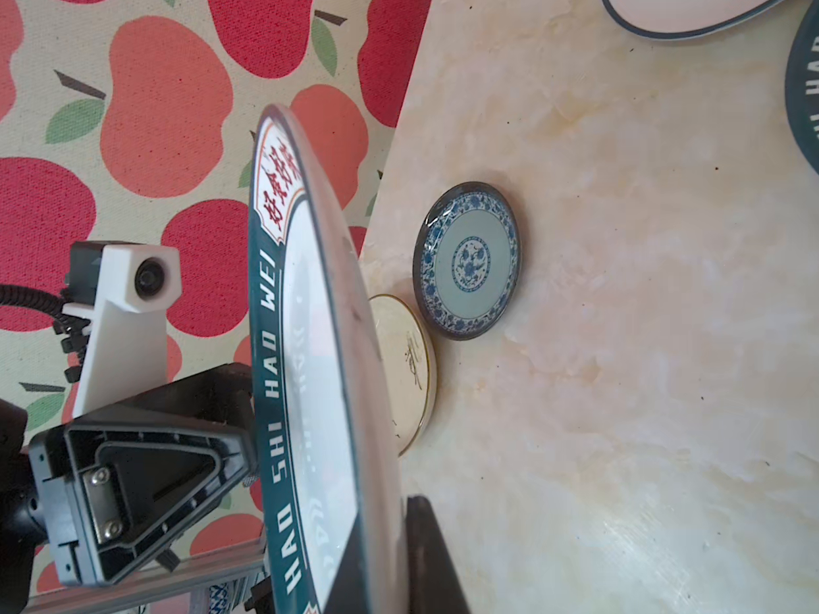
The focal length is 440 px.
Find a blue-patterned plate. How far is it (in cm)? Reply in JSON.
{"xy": [467, 236], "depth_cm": 46.6}
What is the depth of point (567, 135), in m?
0.387
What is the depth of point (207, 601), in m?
0.847
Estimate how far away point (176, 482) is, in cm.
20.1
